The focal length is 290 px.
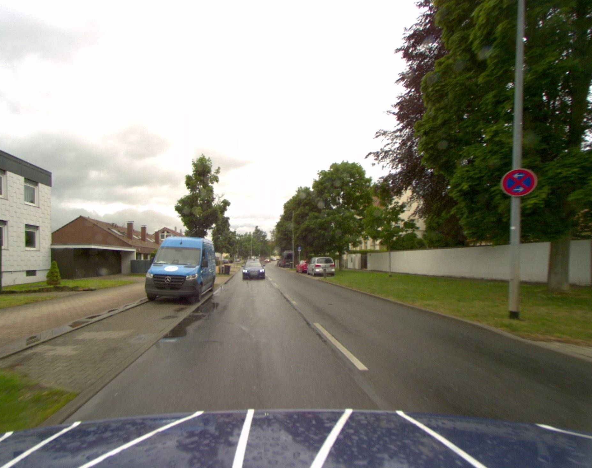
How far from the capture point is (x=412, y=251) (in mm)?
26342

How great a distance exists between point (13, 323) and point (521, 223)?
13.3 metres

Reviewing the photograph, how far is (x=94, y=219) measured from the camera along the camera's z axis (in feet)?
104

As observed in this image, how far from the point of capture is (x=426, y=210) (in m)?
21.0

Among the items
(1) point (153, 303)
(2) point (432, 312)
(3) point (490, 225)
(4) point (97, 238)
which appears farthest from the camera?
(4) point (97, 238)

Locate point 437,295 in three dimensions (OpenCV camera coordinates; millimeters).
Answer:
(5237, 2406, 11810)

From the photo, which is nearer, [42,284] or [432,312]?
[432,312]

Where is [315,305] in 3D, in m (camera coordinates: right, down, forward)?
(0.64, 2.59, 10.54)

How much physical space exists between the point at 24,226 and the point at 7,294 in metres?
5.07

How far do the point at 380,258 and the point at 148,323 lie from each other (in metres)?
28.2

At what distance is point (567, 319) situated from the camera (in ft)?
25.3

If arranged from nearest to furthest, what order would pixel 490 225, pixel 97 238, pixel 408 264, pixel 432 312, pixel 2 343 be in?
1. pixel 2 343
2. pixel 432 312
3. pixel 490 225
4. pixel 408 264
5. pixel 97 238

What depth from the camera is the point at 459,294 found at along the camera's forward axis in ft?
40.7

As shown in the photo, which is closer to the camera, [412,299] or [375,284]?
[412,299]

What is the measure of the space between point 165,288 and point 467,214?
10.4m

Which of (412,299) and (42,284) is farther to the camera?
(42,284)

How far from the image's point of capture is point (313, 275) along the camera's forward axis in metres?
27.6

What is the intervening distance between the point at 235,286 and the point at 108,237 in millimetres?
20587

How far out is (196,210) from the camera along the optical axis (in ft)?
51.5

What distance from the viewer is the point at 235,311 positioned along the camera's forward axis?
9242 mm

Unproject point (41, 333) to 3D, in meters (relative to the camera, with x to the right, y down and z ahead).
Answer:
(-5.59, 2.14, 5.38)

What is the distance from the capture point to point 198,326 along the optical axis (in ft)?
23.5

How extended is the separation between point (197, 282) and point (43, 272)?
46.0 feet
